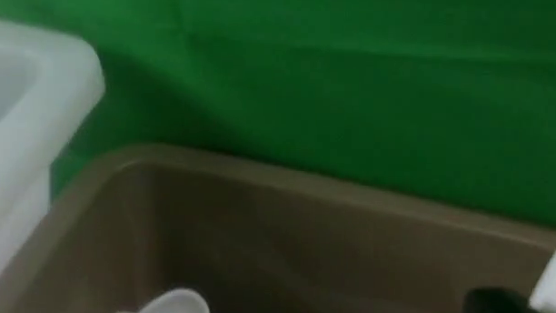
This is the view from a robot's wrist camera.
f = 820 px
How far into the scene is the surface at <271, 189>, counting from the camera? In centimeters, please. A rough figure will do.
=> 31 centimeters.
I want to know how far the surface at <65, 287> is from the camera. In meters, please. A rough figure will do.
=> 0.28 meters.
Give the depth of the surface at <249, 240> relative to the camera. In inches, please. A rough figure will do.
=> 13 inches.
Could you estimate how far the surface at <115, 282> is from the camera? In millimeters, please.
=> 306 millimeters.
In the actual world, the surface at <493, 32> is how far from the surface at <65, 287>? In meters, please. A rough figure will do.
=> 0.16 meters.
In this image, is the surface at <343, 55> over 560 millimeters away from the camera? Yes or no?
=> No.
